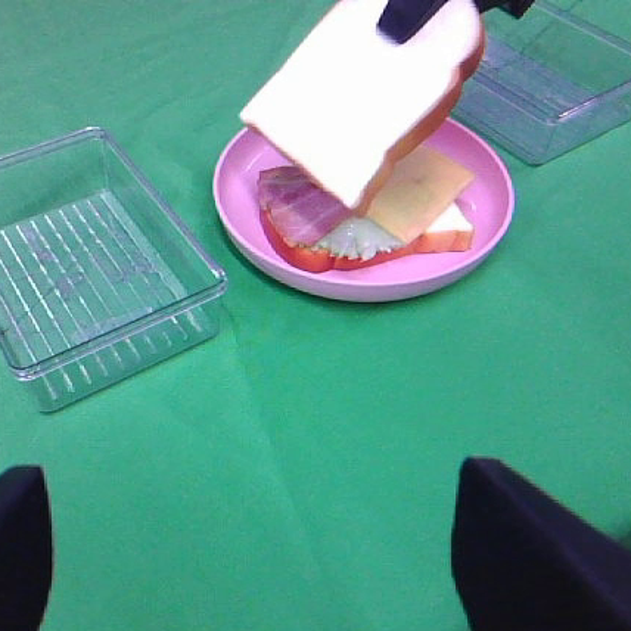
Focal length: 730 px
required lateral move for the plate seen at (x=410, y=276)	right
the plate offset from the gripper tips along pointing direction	14.4 inches
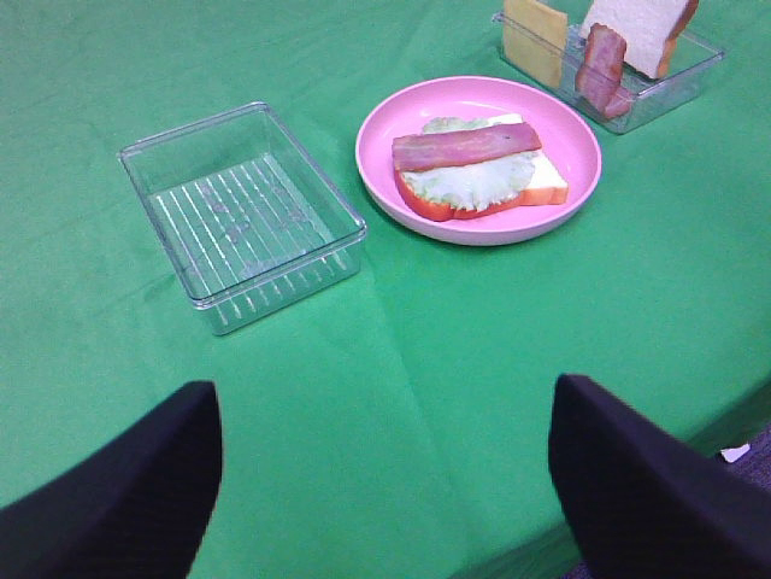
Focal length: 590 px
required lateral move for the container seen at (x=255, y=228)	left
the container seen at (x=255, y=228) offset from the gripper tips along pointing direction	14.9 inches
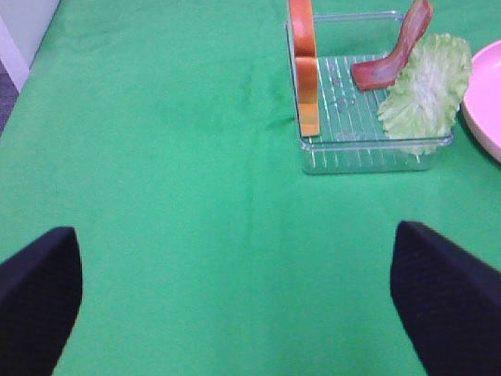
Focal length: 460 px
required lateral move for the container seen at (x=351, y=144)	right
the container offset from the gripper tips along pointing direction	10.7 inches
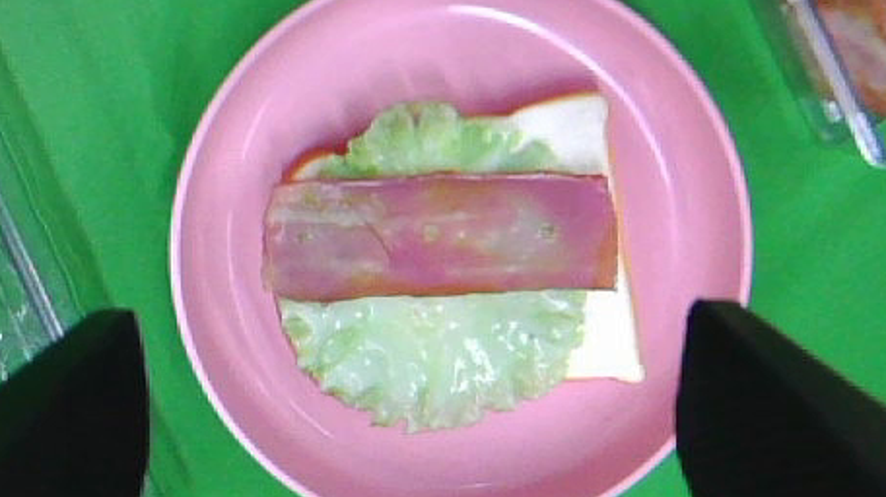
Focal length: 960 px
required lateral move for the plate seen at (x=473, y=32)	right
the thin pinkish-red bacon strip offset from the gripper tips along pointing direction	8.1 inches
